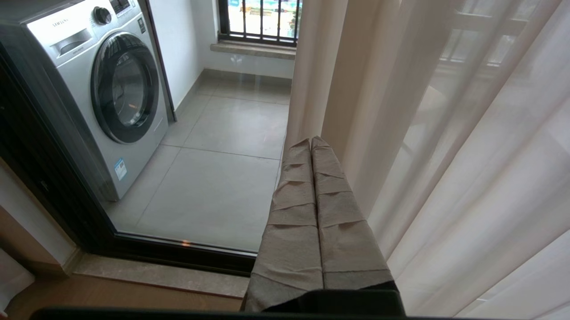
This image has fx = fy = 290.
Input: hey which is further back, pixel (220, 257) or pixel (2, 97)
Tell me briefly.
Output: Pixel (220, 257) is more distant.
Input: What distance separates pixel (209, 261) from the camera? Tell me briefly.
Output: Depth: 120 cm.
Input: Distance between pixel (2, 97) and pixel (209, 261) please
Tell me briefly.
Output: It comes to 87 cm.
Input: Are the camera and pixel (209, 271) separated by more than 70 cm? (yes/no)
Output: yes
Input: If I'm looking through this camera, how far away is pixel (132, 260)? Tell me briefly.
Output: 124 cm, roughly.
